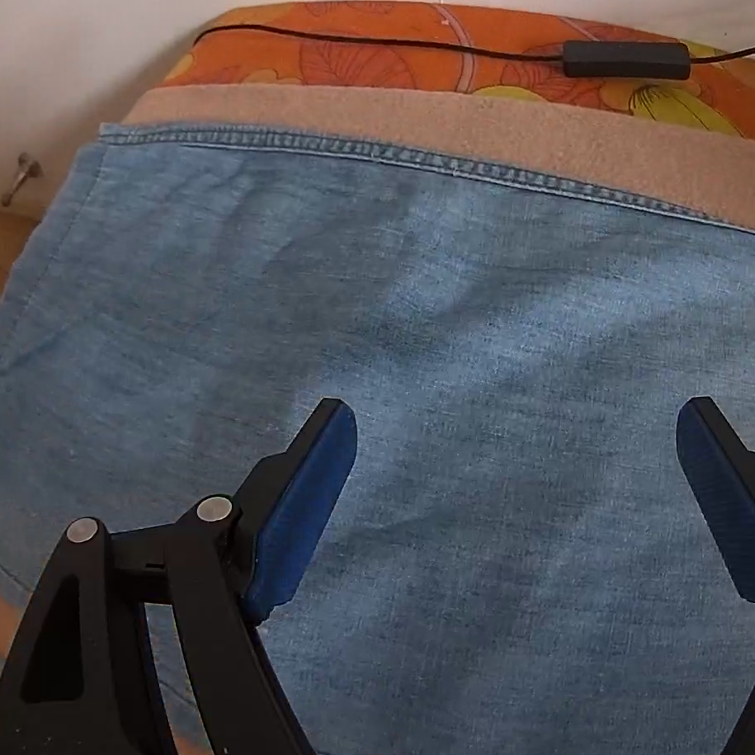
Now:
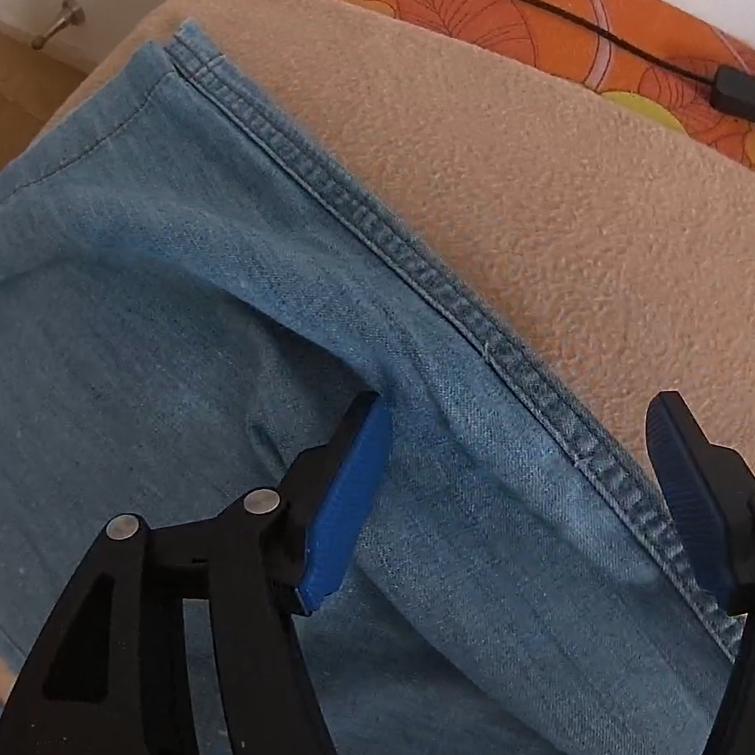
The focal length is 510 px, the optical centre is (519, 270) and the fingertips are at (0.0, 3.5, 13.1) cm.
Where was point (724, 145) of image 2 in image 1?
[581, 100]
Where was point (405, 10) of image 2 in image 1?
[310, 77]
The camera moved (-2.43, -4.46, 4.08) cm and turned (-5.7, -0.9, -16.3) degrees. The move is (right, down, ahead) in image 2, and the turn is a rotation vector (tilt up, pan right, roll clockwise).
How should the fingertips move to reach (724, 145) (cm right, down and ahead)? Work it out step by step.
In image 1: (581, 100)
Lens distortion: too large to triangulate
Depth ~ 19.6 cm
Right of the camera ~ 8.6 cm
Down from the camera ~ -5.2 cm
Offset = (right, down, depth) - fingertips = (8.6, -5.2, 19.6) - (0.0, 3.5, 13.1) = (8.6, -8.7, 6.5) cm
Would closing now pinch that exact spot? no
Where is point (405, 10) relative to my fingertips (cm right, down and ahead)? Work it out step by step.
In image 1: (310, 77)
Lens distortion: too large to triangulate
Depth ~ 19.4 cm
Right of the camera ~ -4.9 cm
Down from the camera ~ -11.1 cm
Offset = (right, down, depth) - fingertips = (-4.9, -11.1, 19.4) - (0.0, 3.5, 13.1) = (-4.9, -14.6, 6.3) cm
Would closing now pinch that exact spot? no
